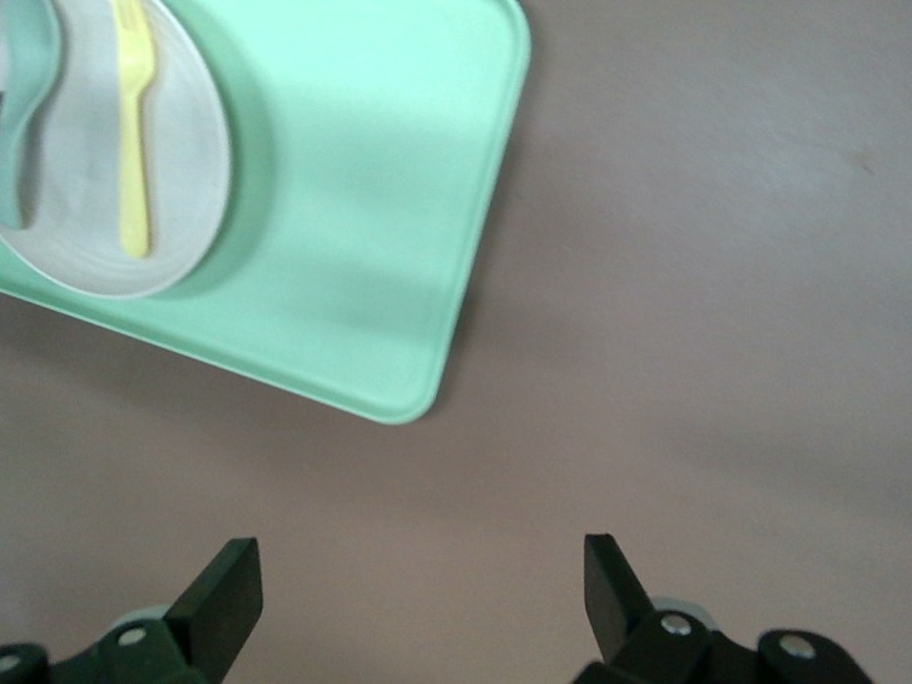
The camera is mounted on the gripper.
1. Describe the move, relative to the hand, that would put the fingertips at the plate seen at 67,241.
left 25.7 cm, up 10.5 cm and forward 22.9 cm
2. Shift the hand to face the tray seen at 368,107: how much over and up or down?
left 4.0 cm and up 17.6 cm
3. To aim at the fork seen at 137,67, must I shift up or down in what my camera sees?
up
4. Sideways, where's the fork seen at 137,67 compared to the fingertips?
left 17.8 cm
5. Robot, how far forward along the gripper's axis is the fork seen at 137,67 from your fingertips?
18.5 cm
